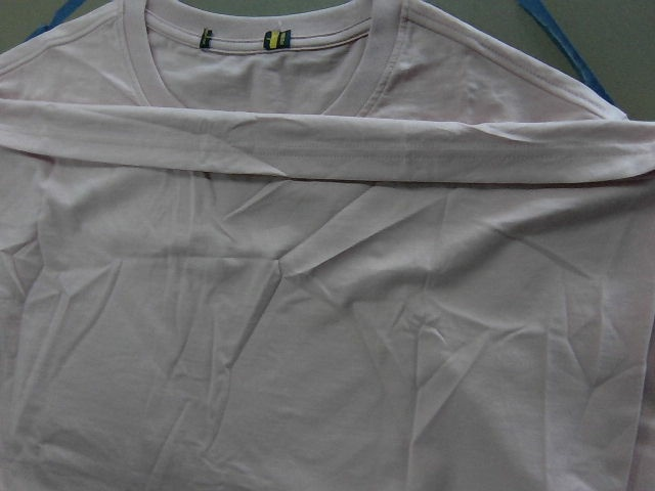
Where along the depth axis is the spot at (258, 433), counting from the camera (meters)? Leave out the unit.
0.290
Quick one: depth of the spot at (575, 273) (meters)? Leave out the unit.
0.248
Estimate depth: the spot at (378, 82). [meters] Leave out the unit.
0.280
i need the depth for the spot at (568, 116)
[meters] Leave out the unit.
0.252
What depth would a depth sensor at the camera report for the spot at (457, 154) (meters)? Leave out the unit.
0.266
